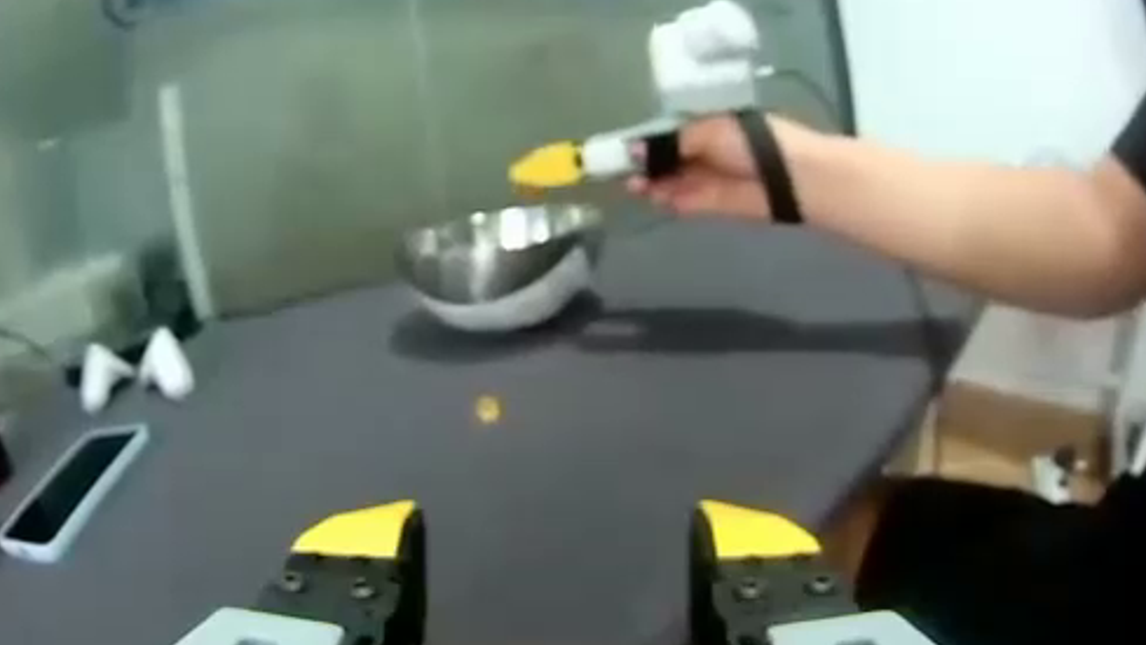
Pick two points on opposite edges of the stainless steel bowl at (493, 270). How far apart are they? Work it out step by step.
True span ≈ 15.7 cm
Edge pixels: (410, 283), (598, 256)
Span in pixels = √((598 − 410)² + (283 − 256)²) = 190 px
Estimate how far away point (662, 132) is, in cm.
31.4
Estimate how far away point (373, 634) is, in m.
0.06
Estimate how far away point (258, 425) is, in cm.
30.5
